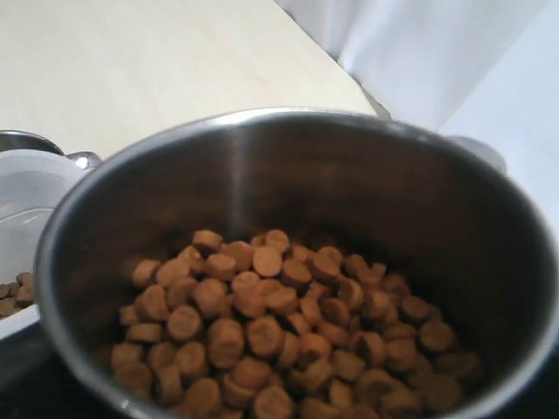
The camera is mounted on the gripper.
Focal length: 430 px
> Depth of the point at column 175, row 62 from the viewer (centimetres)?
51.6
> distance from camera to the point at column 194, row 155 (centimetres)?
10.8
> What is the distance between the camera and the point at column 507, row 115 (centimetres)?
41.8
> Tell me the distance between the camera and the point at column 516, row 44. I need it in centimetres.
39.0
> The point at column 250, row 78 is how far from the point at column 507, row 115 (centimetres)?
28.5
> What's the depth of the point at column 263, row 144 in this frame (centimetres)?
11.5
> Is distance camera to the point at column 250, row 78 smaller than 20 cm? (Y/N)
N.
